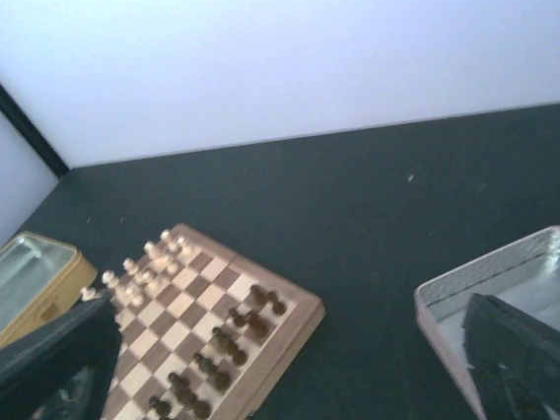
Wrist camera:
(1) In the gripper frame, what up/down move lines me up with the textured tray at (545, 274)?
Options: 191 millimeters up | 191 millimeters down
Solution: 191 millimeters down
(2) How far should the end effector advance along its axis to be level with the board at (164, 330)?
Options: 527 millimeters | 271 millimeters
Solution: 271 millimeters
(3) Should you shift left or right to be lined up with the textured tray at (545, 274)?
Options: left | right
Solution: right
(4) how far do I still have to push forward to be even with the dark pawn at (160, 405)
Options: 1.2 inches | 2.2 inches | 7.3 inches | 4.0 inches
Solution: 7.3 inches
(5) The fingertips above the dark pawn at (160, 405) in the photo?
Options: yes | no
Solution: yes
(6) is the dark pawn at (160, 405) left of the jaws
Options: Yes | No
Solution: Yes
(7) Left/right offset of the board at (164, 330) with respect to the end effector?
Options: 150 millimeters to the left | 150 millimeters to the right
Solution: 150 millimeters to the left
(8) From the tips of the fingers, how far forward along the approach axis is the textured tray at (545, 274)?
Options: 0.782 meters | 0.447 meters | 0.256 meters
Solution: 0.256 meters
